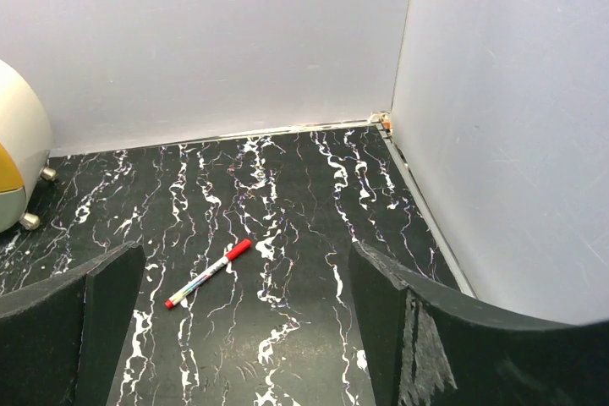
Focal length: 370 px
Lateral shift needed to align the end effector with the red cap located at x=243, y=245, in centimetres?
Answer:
1.7 left
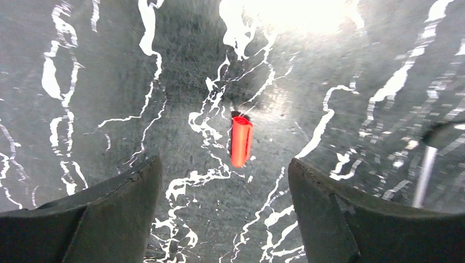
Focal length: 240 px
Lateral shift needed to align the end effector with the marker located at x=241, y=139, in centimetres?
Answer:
1.3 right
